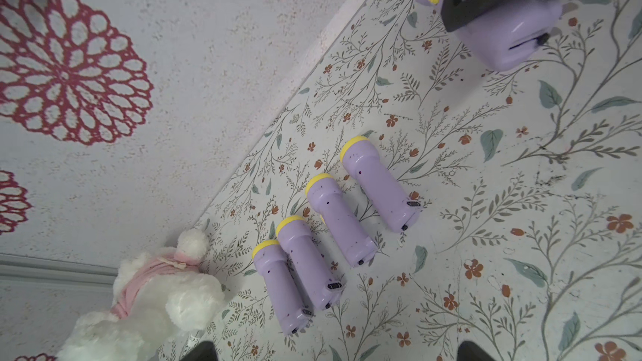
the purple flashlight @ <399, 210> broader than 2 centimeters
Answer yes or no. yes
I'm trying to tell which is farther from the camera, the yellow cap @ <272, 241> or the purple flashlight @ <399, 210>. The yellow cap is further.
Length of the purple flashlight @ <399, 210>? It comes to about 12.4 centimeters.
